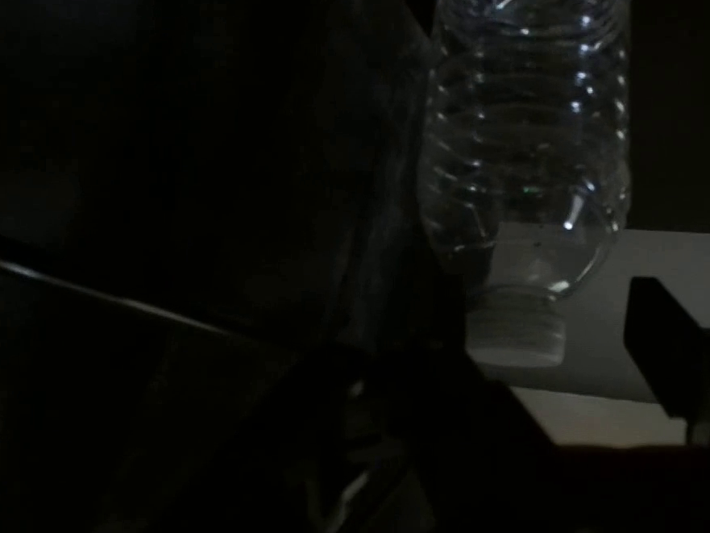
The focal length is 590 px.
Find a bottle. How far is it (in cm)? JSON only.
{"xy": [524, 175], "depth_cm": 16.0}
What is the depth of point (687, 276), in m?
0.784
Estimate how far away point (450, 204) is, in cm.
16.8
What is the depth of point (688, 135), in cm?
40.8
